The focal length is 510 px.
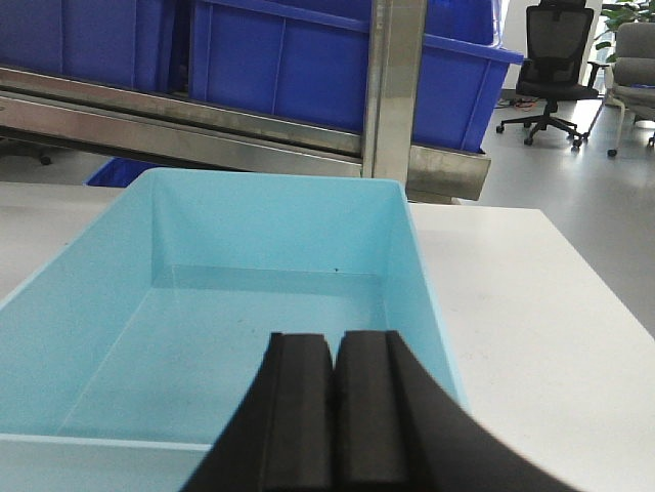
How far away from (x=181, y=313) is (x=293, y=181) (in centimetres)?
15.2

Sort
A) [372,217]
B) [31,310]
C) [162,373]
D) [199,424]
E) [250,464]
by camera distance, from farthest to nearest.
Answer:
[372,217] > [162,373] > [199,424] > [31,310] > [250,464]

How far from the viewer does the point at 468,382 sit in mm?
398

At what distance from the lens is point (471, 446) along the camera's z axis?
0.071 meters

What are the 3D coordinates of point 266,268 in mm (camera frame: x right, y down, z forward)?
(-60, 39, 504)

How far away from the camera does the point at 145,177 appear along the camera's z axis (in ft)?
1.520

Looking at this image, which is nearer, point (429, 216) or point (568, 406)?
point (568, 406)

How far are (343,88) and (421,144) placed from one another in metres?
0.133

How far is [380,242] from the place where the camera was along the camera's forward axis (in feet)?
1.596

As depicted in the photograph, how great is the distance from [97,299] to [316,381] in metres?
0.326

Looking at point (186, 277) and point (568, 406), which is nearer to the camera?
point (568, 406)

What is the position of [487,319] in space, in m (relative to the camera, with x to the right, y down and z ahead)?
(0.149, 0.083, 0.472)

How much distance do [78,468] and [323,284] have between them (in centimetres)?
29.6

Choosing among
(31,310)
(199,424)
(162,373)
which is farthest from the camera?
(162,373)

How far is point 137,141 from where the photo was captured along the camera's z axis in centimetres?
69.0

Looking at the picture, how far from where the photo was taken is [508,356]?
1.404 feet

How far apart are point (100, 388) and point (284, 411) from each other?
0.326 metres

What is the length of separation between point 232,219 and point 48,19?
44.4cm

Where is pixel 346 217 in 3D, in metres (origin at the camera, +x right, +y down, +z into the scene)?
(0.018, -0.011, 0.474)

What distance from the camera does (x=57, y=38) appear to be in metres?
0.695

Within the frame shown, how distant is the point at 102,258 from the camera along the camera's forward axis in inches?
14.93

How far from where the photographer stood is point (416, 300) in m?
0.344

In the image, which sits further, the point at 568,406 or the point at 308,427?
the point at 568,406
